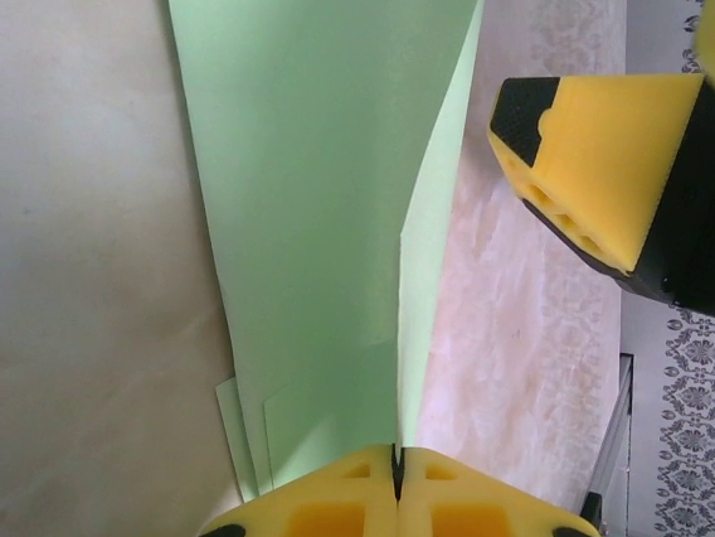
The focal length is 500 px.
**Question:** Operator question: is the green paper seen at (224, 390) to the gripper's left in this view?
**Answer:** Yes

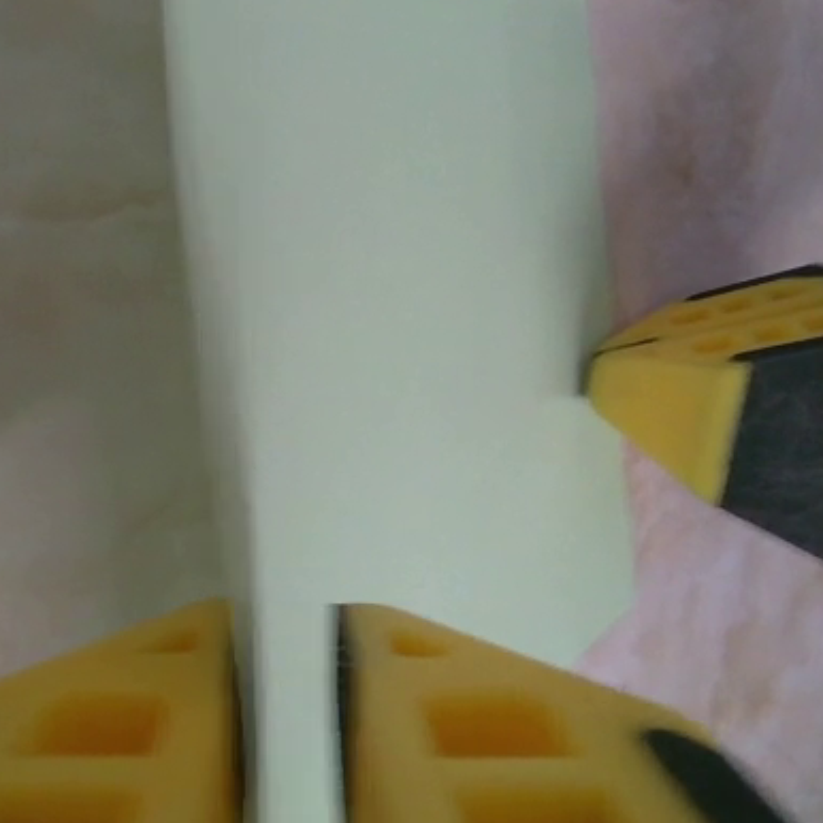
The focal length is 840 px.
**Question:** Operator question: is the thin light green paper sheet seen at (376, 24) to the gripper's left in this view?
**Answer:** No

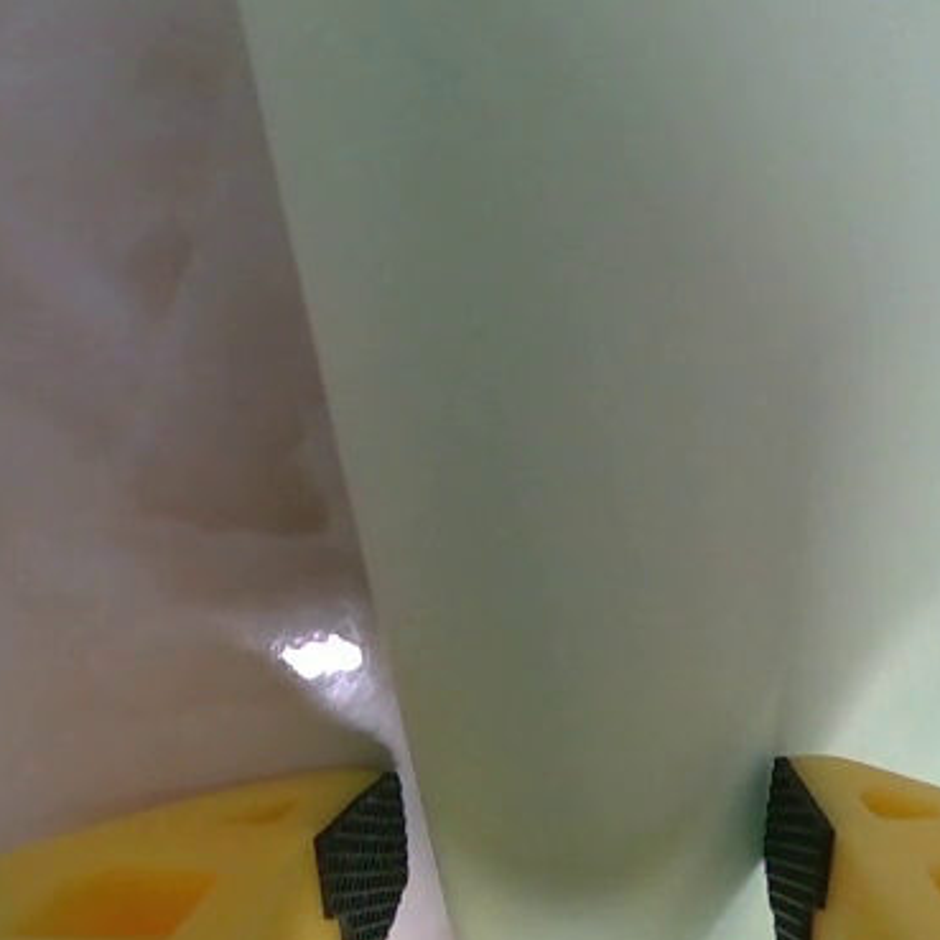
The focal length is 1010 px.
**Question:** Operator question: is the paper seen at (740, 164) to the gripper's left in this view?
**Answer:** No

